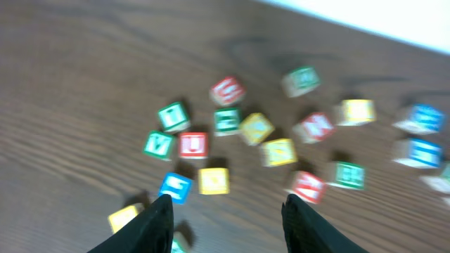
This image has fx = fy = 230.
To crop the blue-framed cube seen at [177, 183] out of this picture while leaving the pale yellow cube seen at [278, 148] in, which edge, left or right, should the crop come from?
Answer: left
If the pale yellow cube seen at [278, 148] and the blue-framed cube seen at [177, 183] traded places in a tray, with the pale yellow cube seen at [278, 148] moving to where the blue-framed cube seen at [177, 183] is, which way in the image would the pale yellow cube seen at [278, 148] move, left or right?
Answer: left
